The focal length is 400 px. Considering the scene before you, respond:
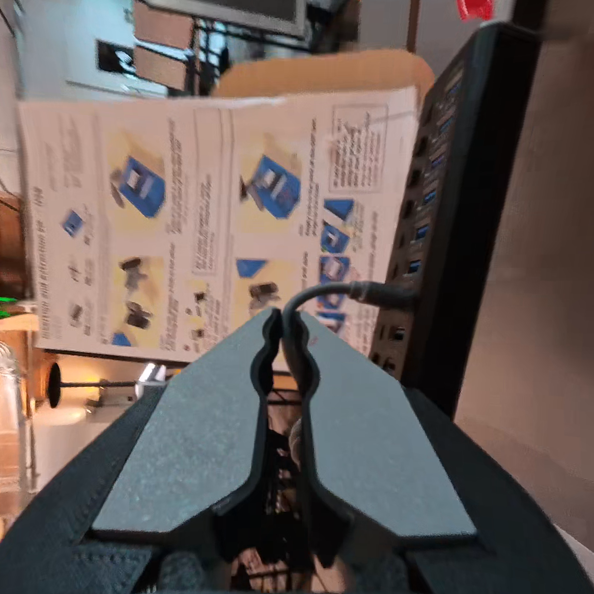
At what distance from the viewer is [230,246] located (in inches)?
17.31

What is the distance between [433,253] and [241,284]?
1.015 feet

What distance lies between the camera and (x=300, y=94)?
43.6 centimetres

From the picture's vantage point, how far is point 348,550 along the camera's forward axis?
0.214ft

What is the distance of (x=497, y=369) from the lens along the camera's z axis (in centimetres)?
39.4

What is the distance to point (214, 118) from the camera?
1.471ft

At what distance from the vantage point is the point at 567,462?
1.036 ft

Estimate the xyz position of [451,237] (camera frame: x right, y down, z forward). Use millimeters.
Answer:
(54, -19, 145)

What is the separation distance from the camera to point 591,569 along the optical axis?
0.267 metres

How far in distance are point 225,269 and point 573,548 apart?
1.310 feet

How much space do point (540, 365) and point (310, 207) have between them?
10.39 inches

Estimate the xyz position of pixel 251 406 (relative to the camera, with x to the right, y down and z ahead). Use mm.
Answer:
(-10, 25, 87)

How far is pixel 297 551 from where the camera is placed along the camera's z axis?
2590 mm

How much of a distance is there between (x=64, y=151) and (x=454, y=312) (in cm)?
49.3

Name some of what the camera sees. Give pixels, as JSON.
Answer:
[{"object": "grey cable", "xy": [318, 293]}]
